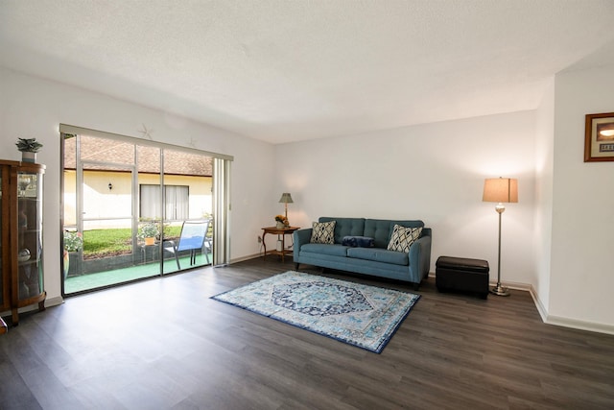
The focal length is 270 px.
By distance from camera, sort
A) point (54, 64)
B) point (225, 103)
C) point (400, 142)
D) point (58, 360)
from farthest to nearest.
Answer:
point (400, 142)
point (225, 103)
point (54, 64)
point (58, 360)

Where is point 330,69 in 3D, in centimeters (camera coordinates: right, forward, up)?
(24, 277, 136)

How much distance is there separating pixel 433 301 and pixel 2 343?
4253 millimetres

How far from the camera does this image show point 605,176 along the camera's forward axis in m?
2.59

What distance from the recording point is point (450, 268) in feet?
11.9

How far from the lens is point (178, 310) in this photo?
302 centimetres

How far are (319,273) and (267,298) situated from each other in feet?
4.75

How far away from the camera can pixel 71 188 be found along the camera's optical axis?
12.6ft

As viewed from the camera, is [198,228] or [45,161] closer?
[45,161]

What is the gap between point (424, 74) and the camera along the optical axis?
285 centimetres

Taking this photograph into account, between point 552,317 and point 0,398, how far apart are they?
4.47 meters

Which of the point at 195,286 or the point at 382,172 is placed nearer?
the point at 195,286

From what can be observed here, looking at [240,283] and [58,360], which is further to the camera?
[240,283]

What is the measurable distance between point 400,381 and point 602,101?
319 centimetres

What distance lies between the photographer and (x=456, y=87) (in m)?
3.17

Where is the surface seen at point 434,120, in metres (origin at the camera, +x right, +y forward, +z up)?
(2.05, 4.43, 1.36)

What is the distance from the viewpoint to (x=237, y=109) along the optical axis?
403 cm

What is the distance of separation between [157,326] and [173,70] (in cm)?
254

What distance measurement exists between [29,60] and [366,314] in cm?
420

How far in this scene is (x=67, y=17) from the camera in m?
2.02

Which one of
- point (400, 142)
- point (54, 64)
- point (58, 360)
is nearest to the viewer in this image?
point (58, 360)

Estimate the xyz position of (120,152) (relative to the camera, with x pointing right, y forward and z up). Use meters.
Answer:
(-2.86, 4.21, 0.81)

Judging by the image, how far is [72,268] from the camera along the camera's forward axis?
4.06 meters
